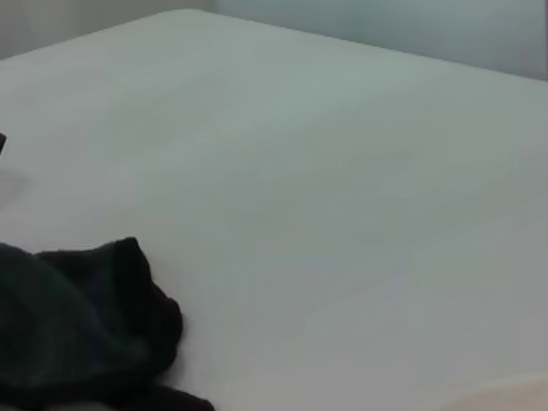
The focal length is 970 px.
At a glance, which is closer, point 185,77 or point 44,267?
point 44,267

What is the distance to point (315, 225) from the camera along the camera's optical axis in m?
0.45

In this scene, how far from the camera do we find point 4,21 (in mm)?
1718

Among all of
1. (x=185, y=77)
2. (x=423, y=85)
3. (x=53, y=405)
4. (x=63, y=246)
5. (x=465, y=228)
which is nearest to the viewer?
(x=53, y=405)

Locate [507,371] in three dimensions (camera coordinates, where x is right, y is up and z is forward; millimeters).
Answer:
(78, -56, 330)

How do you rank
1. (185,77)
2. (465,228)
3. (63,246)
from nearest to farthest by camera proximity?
(465,228), (63,246), (185,77)

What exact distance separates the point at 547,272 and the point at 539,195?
0.233 ft

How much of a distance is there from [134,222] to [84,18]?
3.428ft

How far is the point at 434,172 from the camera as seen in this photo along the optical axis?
0.48m

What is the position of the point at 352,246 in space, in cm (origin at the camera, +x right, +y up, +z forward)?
(3.5, -1.8, 42.7)

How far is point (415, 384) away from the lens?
33.2 centimetres

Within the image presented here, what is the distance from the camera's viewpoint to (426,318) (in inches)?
14.43

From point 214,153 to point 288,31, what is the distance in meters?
0.24

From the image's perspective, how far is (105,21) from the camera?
4.651ft

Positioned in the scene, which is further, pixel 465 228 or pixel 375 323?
pixel 465 228

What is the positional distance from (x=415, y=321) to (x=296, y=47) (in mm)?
391

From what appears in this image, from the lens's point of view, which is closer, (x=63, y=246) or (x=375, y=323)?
(x=375, y=323)

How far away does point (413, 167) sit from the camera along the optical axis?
19.38 inches

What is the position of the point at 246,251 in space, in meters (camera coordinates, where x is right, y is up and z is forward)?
(-0.012, -0.020, 0.438)

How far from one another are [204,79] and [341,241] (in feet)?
0.92

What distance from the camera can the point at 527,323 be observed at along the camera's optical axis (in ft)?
1.16

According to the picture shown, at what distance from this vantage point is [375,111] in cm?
57.5

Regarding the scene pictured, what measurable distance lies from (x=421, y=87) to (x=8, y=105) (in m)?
0.29
